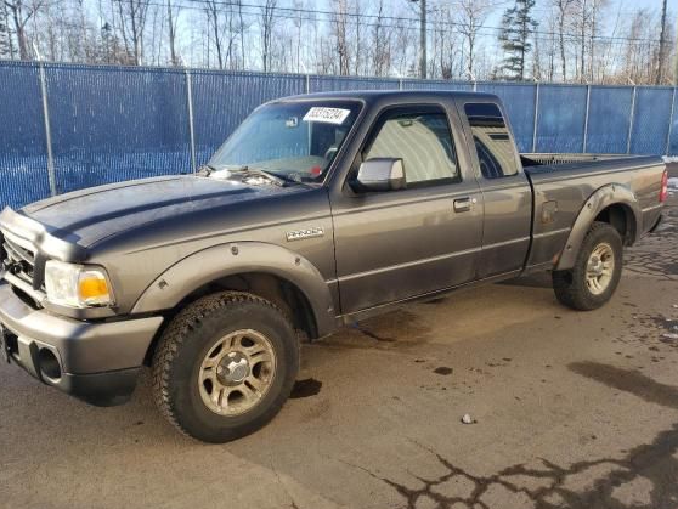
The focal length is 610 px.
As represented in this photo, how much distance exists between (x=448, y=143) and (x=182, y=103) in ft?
30.0

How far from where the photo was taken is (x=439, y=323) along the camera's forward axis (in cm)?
528

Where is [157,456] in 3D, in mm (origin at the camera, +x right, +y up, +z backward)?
(-959, -1065, -3254)

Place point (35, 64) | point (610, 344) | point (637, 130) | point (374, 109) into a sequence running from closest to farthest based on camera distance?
point (374, 109) → point (610, 344) → point (35, 64) → point (637, 130)

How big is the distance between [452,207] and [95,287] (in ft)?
7.86

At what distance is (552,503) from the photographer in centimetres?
280

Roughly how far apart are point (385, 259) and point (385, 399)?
2.89 ft

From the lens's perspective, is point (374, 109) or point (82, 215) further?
point (374, 109)

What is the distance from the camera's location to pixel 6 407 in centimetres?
380

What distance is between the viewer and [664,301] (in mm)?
5921

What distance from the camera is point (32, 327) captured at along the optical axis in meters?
3.05

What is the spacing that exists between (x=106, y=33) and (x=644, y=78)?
4393 cm

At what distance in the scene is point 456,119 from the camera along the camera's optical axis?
14.6 feet

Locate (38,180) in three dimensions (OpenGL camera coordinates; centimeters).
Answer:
(-538, 133, -1100)

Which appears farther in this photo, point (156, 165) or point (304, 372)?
point (156, 165)

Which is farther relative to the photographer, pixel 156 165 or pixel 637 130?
pixel 637 130

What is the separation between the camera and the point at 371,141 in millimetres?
3905

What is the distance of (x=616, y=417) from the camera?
363 cm

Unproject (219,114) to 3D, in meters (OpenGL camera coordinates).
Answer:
(-2.50, 2.92, -12.81)

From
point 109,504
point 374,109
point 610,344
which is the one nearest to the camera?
point 109,504

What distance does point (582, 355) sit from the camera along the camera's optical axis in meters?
4.59

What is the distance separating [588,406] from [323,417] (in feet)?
5.33

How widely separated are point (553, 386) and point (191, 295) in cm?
241
